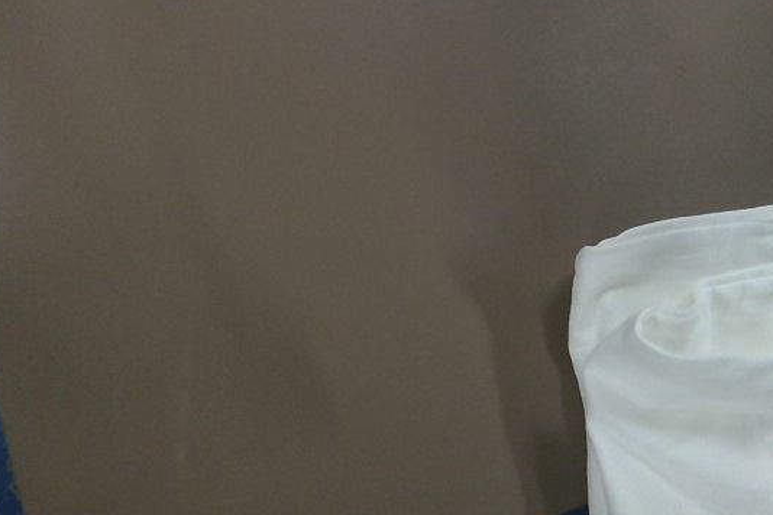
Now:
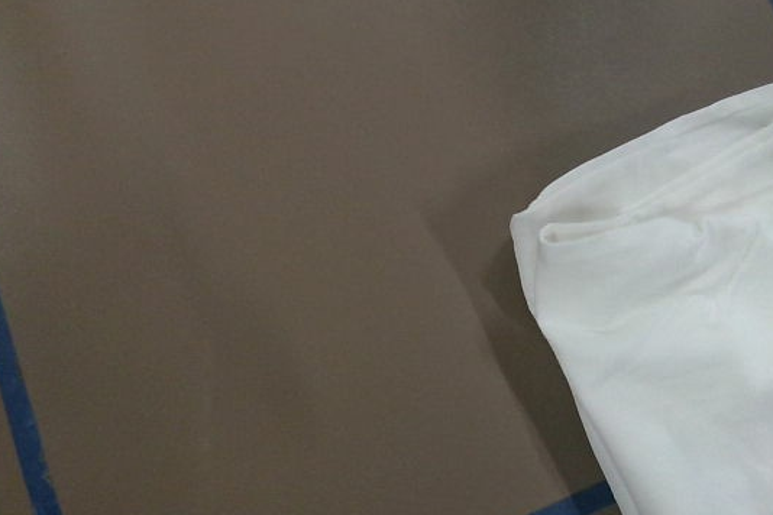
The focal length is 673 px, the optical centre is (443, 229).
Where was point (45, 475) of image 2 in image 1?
[11, 485]
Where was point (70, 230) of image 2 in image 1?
[43, 229]
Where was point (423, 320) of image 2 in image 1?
[411, 331]
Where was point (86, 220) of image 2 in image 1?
[60, 218]
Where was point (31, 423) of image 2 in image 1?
out of view
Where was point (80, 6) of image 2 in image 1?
out of view
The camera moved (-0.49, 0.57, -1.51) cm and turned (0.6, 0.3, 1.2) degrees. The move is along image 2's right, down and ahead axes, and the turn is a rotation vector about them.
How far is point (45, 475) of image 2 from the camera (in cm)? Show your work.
Same point in image 1: (11, 485)
Lens distortion: small
With the camera's turn undone = (11, 485) rotated by (-0.6, -0.3, -1.2) degrees = (10, 503)
Parallax in x = 10 - 45 = -35 px
Pixels from centre = 10 - 443 = -433 px
Depth = (focal length * move right - pixels from centre * move ahead) / parallax = (673 * (-0.49) - (-433) * (-1.51)) / (-35) = (-329.77 - 653.83) / (-35) = -983.6 / (-35) = 28.1 cm
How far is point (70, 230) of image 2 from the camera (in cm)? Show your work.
Same point in image 1: (43, 229)
Lens distortion: small
With the camera's turn undone = (43, 229) rotated by (-0.6, -0.3, -1.2) degrees = (38, 244)
Parallax in x = 38 - 70 = -32 px
Pixels from centre = 38 - 443 = -405 px
Depth = (focal length * move right - pixels from centre * move ahead) / parallax = (673 * (-0.49) - (-405) * (-1.51)) / (-32) = (-329.77 - 611.55) / (-32) = -941.32 / (-32) = 29.4 cm
